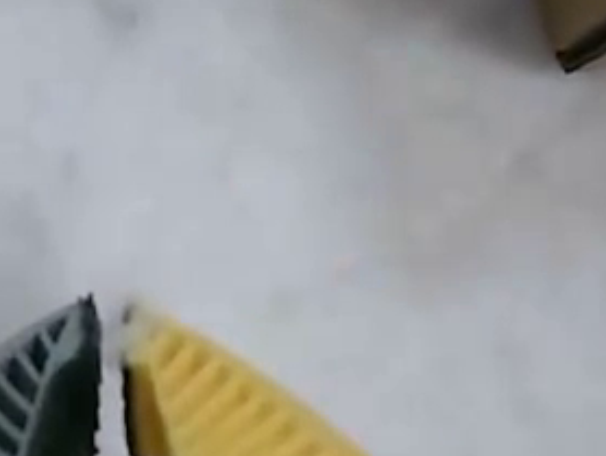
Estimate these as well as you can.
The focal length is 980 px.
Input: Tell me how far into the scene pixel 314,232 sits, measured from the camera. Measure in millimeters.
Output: 142
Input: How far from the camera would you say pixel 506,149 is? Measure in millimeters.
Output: 146
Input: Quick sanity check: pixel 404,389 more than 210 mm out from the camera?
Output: no
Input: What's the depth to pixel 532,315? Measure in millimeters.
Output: 144
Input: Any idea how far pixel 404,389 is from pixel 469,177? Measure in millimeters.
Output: 31
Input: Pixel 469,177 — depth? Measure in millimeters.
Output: 145
